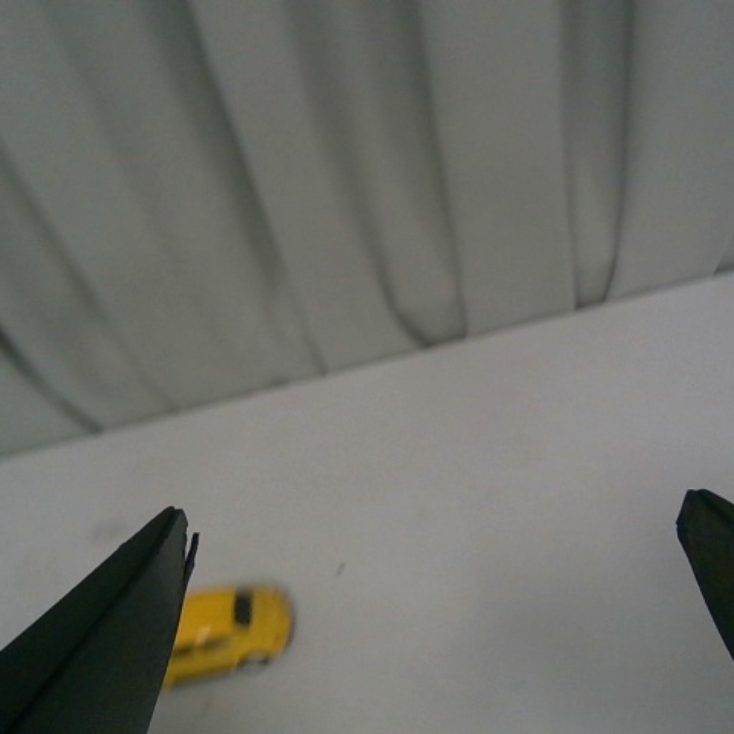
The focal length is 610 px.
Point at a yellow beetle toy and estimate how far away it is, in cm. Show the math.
Pixel: (233, 630)
Edge pixels: (211, 589), (234, 670)
Size in the image = √((234 − 211)² + (670 − 589)²) = 84 px
Actual size ≈ 4.8 cm
Depth = focal length × actual size / size in the image = 610 × 4.8 / 84 = 34.9 cm
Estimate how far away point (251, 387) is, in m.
0.55
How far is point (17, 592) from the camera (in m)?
0.45
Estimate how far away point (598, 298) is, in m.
0.52
